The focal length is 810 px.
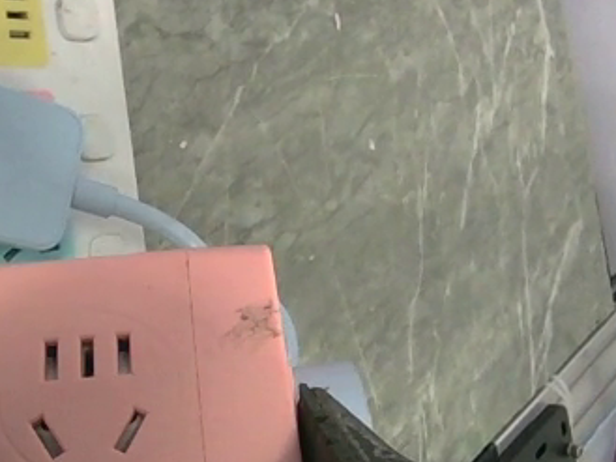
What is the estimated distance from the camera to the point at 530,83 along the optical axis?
59.6 cm

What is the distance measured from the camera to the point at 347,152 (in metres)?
0.438

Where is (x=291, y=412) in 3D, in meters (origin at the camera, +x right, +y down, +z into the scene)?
(-0.003, 0.030, 0.134)

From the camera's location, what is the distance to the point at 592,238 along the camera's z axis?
2.171ft

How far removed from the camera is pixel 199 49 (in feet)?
1.189

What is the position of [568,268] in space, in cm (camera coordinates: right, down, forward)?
(18.6, 2.9, 63.0)

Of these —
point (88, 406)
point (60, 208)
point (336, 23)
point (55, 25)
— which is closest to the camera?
point (88, 406)

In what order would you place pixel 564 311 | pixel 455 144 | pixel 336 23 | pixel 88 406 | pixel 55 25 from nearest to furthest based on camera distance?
1. pixel 88 406
2. pixel 55 25
3. pixel 336 23
4. pixel 455 144
5. pixel 564 311

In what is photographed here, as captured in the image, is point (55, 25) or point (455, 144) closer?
point (55, 25)

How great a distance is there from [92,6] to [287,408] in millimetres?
197

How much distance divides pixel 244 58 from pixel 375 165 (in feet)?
0.353

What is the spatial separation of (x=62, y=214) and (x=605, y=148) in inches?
21.97

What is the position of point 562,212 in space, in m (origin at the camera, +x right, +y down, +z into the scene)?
(0.180, -0.012, 0.626)

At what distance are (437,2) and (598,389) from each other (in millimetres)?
329

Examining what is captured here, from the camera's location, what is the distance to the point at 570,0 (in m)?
0.662

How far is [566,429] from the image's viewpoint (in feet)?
1.955

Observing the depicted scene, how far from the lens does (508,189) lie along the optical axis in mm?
567

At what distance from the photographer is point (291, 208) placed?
0.403m

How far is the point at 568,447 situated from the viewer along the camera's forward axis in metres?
0.591

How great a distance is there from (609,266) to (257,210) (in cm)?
45.8

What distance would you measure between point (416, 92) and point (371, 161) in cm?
6.2

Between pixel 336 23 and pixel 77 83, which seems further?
pixel 336 23
